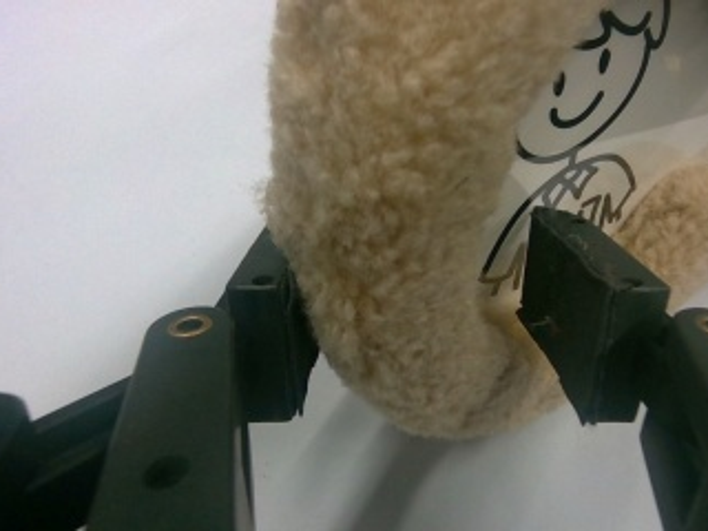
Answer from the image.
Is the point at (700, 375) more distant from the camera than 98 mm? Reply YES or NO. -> NO.
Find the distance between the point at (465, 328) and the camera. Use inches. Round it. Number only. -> 3
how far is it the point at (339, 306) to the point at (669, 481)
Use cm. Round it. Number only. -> 6
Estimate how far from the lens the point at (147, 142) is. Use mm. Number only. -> 182
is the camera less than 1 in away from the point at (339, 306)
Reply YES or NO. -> NO.
